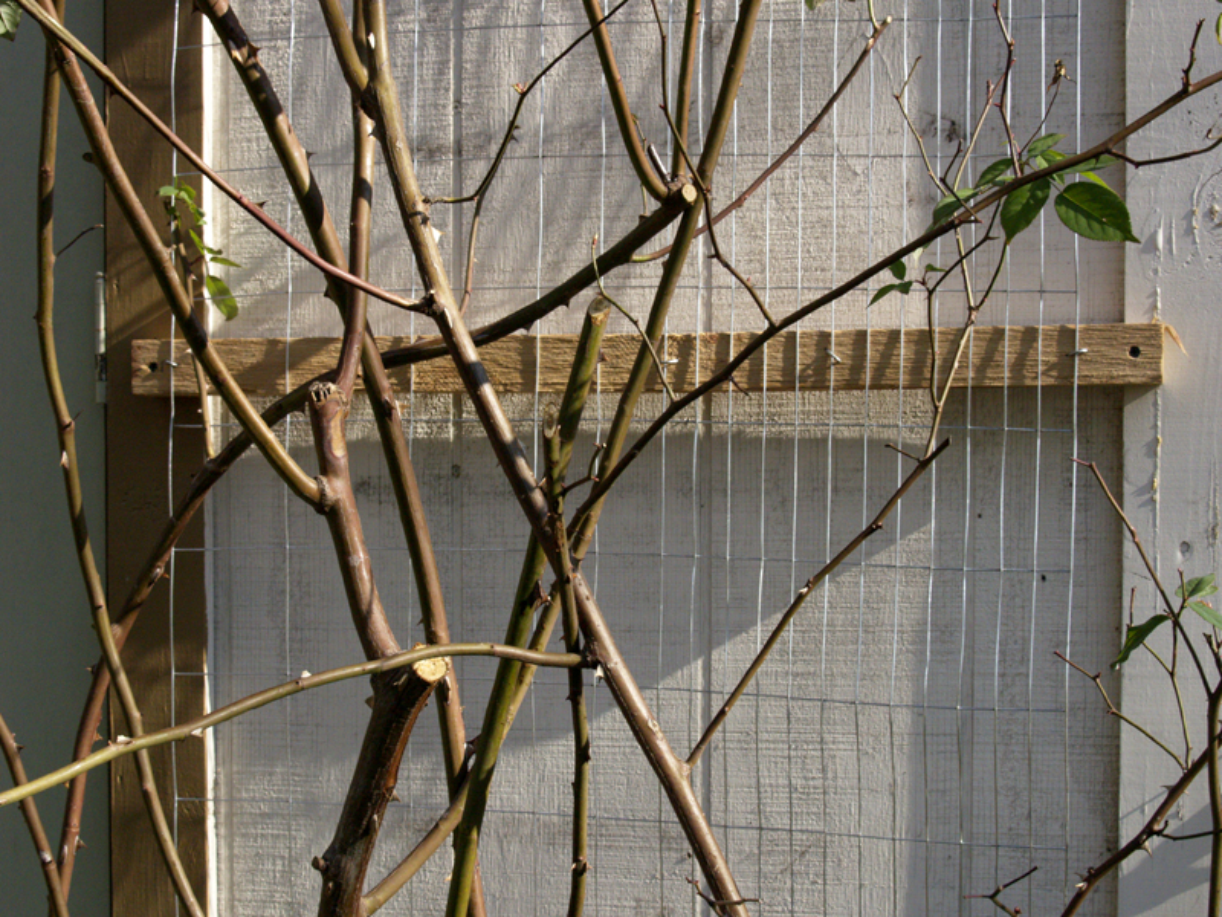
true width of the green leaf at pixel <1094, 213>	1.3 inches.
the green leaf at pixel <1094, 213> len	2.1 inches.
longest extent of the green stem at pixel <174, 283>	12.2 inches.
